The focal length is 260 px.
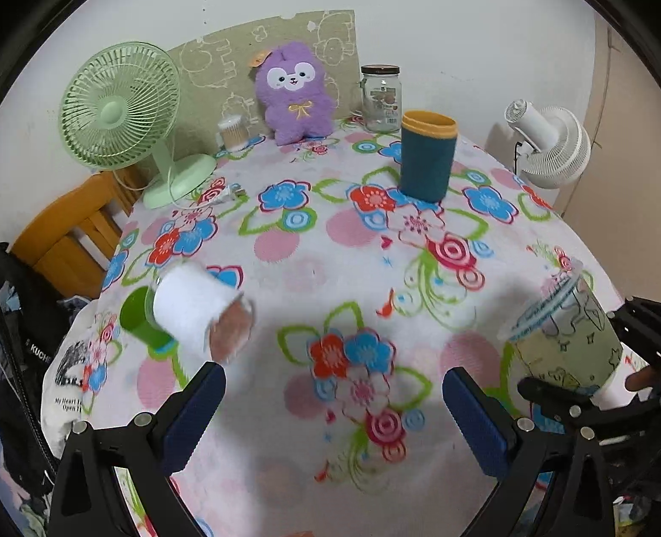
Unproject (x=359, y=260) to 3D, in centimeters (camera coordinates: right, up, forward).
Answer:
(2.9, 0.8, 26.4)

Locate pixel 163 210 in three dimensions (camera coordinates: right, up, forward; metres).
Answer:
(-0.302, 0.111, 0.397)

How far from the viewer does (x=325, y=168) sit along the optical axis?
39.2cm

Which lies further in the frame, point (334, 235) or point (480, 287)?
point (334, 235)

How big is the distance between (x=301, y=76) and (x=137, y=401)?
56.0 centimetres

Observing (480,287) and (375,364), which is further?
(480,287)

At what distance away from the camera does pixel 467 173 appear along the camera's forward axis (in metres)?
0.357

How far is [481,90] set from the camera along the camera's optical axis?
1.797 feet

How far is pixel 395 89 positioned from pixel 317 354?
1.581 feet

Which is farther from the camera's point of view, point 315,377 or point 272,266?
point 272,266

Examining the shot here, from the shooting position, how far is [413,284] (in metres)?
0.238

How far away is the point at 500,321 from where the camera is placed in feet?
0.657

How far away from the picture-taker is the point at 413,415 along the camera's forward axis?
16.4 centimetres

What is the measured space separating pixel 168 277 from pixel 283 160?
32.2 cm

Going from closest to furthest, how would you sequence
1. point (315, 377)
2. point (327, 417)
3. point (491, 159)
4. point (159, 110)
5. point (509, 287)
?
1. point (327, 417)
2. point (315, 377)
3. point (509, 287)
4. point (159, 110)
5. point (491, 159)

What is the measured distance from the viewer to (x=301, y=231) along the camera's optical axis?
30.1cm

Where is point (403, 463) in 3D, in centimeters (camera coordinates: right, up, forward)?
(5.2, -13.6, 14.1)

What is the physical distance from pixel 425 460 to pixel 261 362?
154mm

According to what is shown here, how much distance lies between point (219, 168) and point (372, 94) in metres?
0.328

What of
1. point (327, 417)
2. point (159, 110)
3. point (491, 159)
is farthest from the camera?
point (491, 159)

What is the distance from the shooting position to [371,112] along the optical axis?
0.439m

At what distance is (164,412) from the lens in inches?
2.56

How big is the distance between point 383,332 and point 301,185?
0.250 meters
